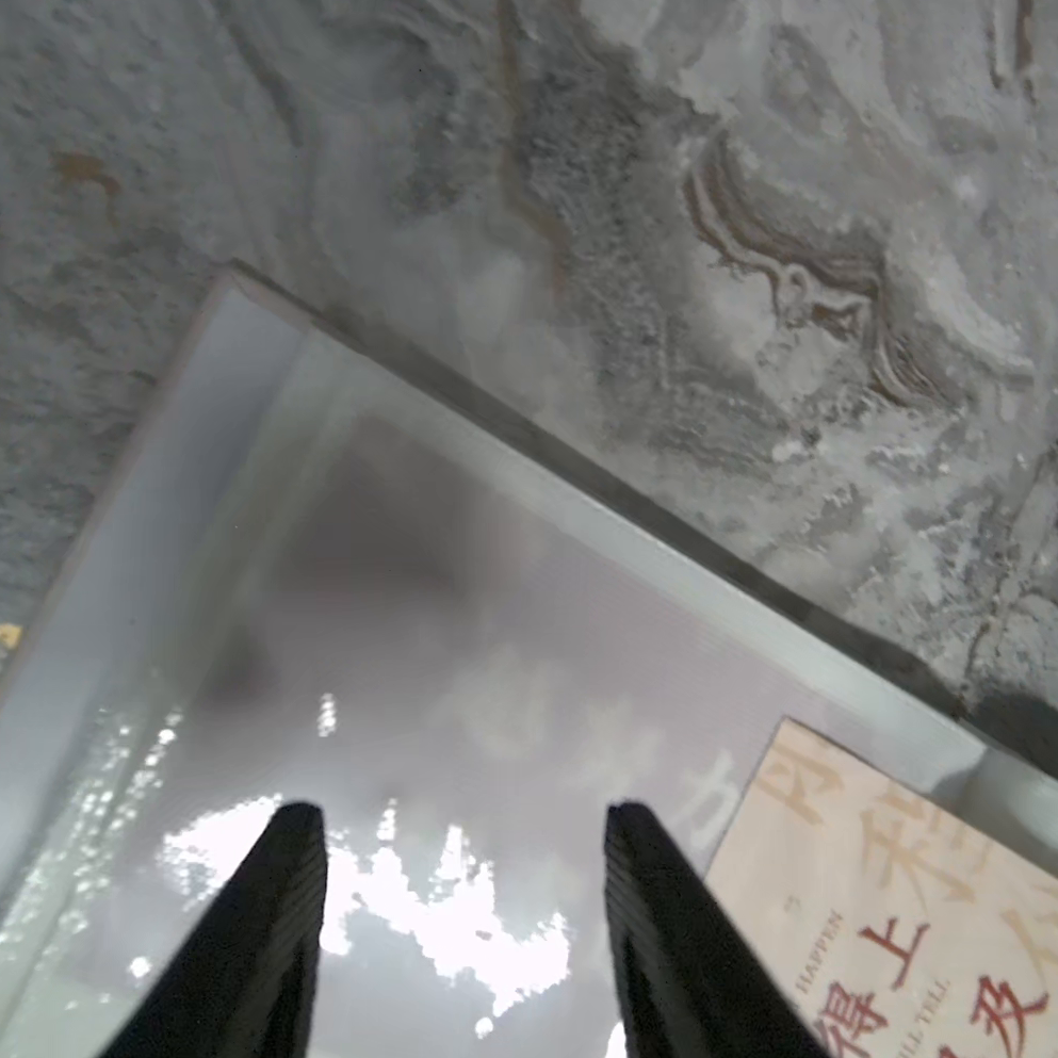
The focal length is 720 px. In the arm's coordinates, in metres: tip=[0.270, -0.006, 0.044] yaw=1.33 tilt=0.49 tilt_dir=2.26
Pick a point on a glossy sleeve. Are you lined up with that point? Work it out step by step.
Glossy sleeve: at (404, 615)
Going straight down, the gripper lands at: (421, 748)
Offset right in the picture ≈ -0.003 m
Offset up in the picture ≈ 0.022 m
Picture right, in the arm's axes = (cos(yaw), sin(yaw)) = (cos(1.33), sin(1.33)) = (0.238, 0.971)
Picture up, in the arm's axes = (-sin(yaw), cos(yaw)) = (-0.971, 0.238)
Move = offset right × picture right + offset up × picture up = -0.003 × (0.238, 0.971) + 0.022 × (-0.971, 0.238) = (-0.022, 0.002) m
New position = tip + move = (0.270, -0.006) + (-0.022, 0.002) = (0.248, -0.004) m
Length of the move = √((-0.022)² + 0.002²) = 0.022 m
Lined up (within 0.02 m)? 0.022 ≥ 0.02, so no
